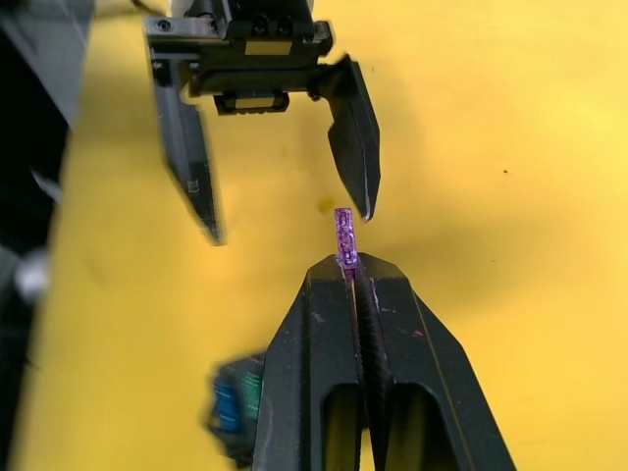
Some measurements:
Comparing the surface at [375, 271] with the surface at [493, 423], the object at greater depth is the surface at [375, 271].
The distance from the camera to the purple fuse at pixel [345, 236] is 4.0 inches.
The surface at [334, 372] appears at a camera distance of 2.3 inches.
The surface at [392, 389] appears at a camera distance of 2.3 inches.
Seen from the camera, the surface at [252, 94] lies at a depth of 7.7 inches.
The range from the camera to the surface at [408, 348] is 2.5 inches.
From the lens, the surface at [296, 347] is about 2.6 inches away.
